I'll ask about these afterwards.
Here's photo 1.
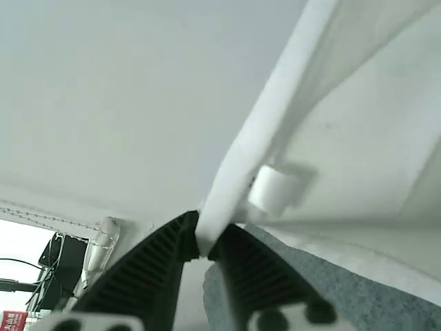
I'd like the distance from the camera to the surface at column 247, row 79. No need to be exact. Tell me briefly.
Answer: Its depth is about 46 cm.
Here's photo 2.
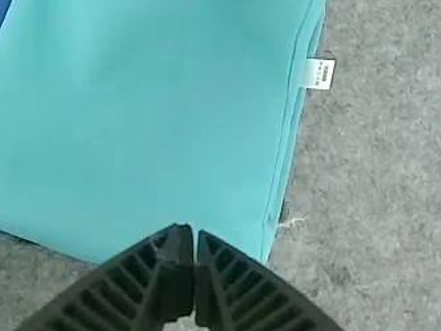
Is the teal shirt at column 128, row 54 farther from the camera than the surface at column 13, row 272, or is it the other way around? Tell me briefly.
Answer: The more distant is the surface at column 13, row 272.
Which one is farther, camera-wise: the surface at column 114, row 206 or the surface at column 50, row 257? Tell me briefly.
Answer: The surface at column 50, row 257 is deeper.
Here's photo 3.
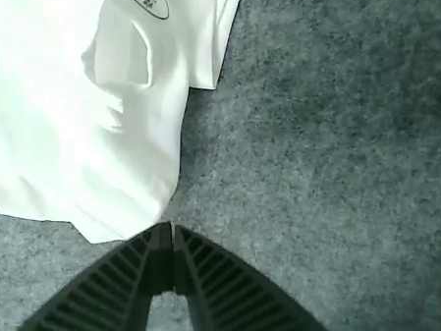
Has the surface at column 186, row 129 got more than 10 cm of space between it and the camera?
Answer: Yes
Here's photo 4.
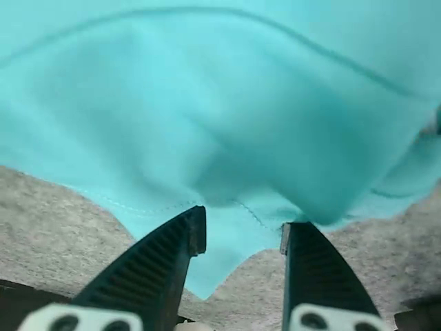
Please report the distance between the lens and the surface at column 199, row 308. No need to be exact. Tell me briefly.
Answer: Around 23 cm.
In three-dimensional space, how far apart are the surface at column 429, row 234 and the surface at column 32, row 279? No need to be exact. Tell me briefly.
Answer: Straight line: 27 cm.
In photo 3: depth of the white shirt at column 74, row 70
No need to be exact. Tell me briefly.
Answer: I'd estimate 14 cm.
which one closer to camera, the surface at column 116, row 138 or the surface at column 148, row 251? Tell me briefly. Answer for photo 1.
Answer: The surface at column 148, row 251 is closer.
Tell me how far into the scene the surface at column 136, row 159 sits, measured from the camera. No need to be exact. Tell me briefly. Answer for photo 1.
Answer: I'd say 51 cm.
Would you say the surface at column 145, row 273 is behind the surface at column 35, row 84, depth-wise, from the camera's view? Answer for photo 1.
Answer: No
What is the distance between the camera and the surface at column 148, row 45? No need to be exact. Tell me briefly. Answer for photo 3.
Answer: 15 cm.
